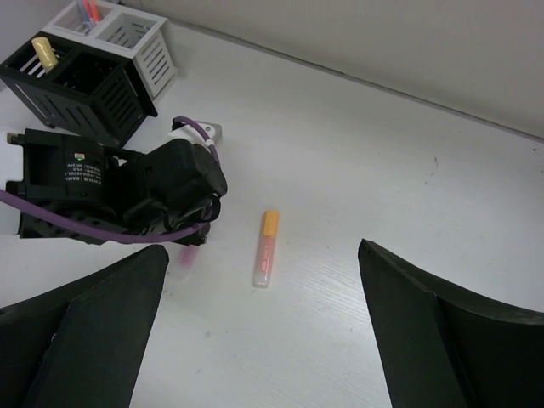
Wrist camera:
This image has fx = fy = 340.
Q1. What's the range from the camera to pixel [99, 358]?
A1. About 93 mm.

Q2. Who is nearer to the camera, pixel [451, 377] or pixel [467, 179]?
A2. Closer: pixel [451, 377]

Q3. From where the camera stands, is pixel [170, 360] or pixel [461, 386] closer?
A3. Pixel [461, 386].

